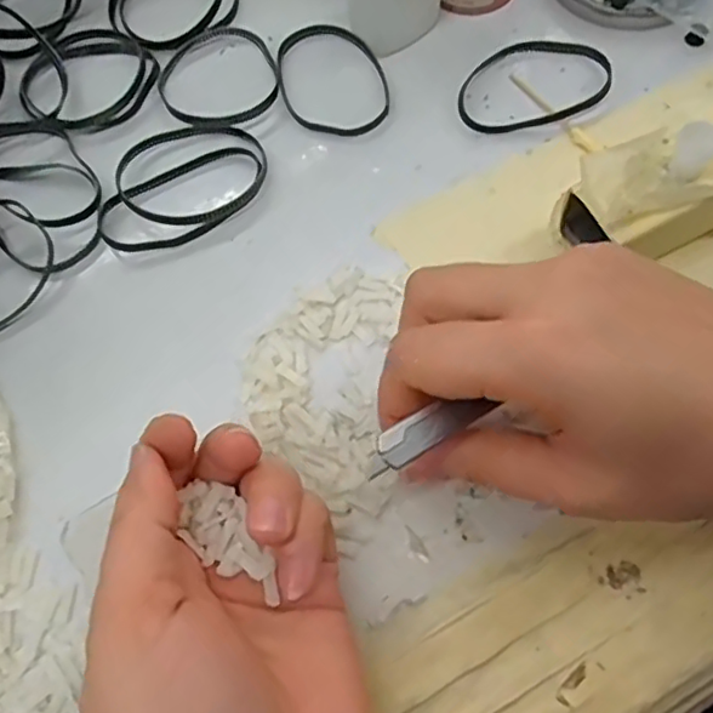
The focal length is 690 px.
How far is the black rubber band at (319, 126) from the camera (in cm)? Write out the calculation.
Endpoints: (277, 82), (387, 82)
True size: about 5.1 cm
Apparent size = 387 - 277 = 110 px
Depth = focal length * true size / apparent size = 690 * 5.1 / 110 = 32.0 cm
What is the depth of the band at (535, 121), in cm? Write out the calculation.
Endpoints: (457, 99), (611, 67)
True size: about 7.1 cm
Apparent size = sqrt((611 - 457)^2 + (99 - 67)^2) = 157 px
Depth = focal length * true size / apparent size = 690 * 7.1 / 157 = 31.2 cm
